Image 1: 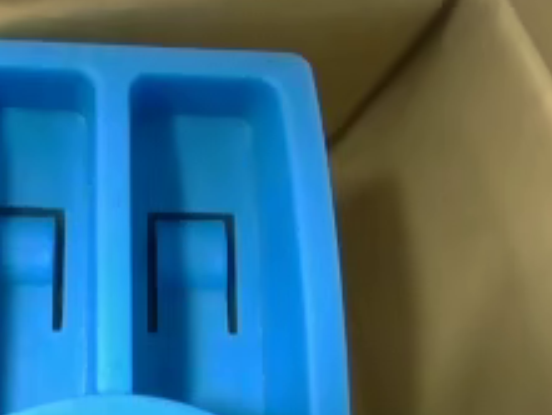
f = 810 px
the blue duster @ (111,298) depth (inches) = 3.5
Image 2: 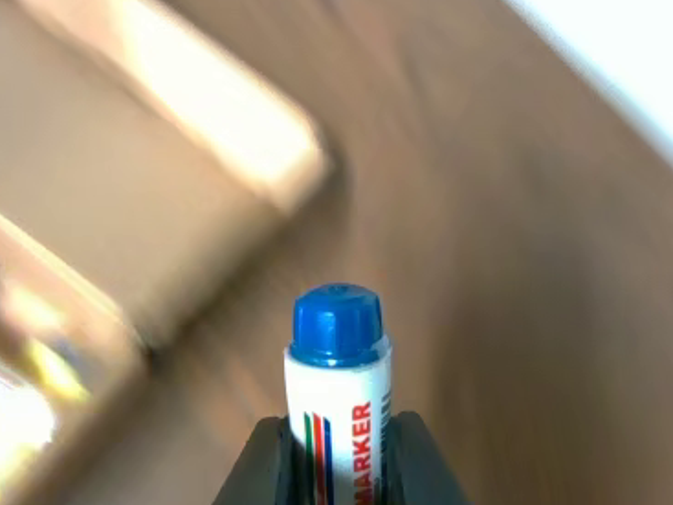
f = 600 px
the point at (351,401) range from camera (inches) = 2.9
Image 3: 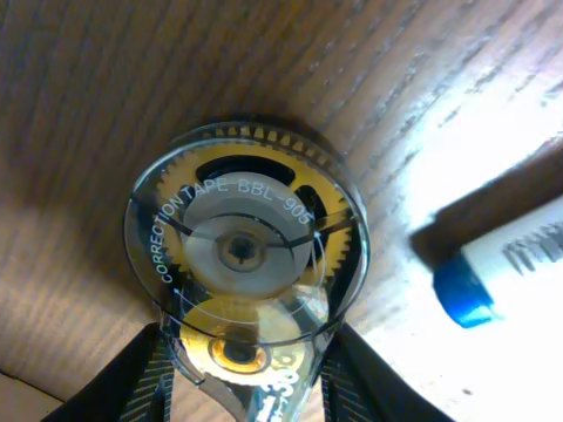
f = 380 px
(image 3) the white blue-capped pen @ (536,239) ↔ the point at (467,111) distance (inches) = 1.0
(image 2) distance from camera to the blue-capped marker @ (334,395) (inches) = 2.9
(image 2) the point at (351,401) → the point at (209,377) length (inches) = 8.8
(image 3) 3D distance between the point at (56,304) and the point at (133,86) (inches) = 2.8
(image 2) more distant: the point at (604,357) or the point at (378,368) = point at (604,357)
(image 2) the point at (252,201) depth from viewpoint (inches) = 12.2
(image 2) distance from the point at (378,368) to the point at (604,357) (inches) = 12.4
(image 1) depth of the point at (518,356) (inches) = 6.1
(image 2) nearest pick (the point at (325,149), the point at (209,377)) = point at (209,377)
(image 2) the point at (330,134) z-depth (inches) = 13.5
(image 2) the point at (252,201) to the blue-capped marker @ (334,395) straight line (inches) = 9.6
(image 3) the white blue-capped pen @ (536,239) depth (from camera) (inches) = 2.7
